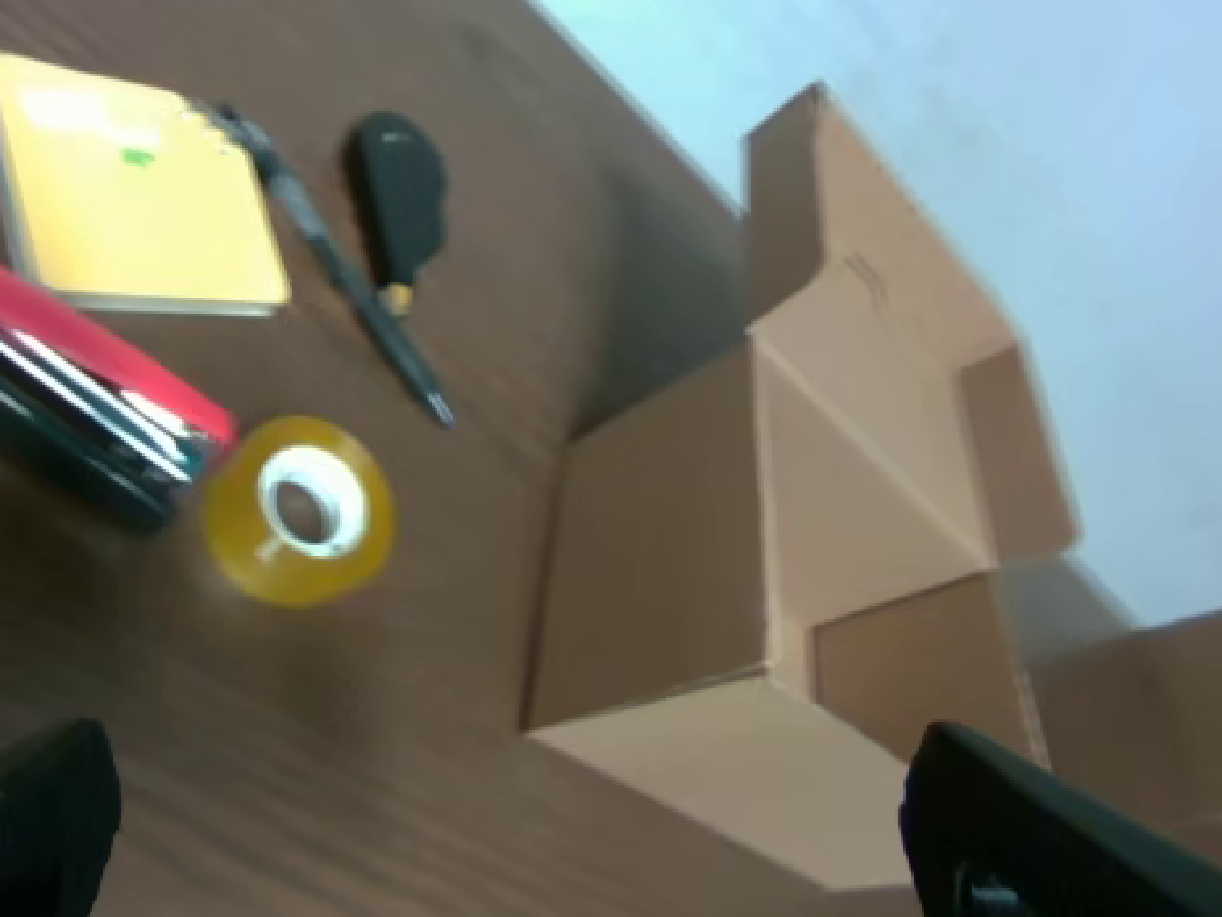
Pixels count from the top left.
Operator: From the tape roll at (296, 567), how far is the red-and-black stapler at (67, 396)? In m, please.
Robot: Straight line: 0.076 m.
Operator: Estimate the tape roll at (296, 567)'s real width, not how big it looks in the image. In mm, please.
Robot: Roughly 54 mm.
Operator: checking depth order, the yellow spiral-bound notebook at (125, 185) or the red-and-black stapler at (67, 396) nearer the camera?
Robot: Going with the red-and-black stapler.
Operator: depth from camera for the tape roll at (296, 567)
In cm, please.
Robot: That's 24.6 cm.
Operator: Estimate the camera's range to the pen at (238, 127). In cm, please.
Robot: It's 30.7 cm away.
